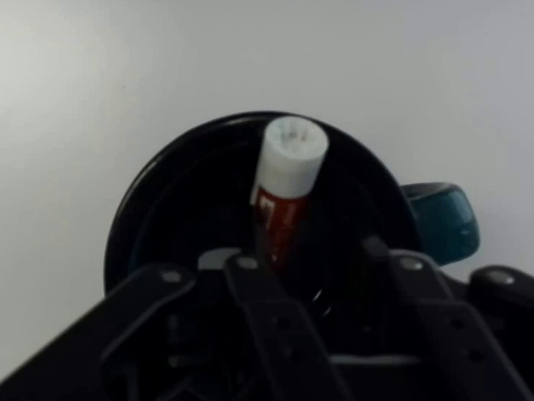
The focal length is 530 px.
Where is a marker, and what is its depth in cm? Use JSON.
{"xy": [286, 168], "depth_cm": 14.8}
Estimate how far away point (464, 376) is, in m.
0.08
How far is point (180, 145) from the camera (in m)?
0.17
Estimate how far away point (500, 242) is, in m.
0.25
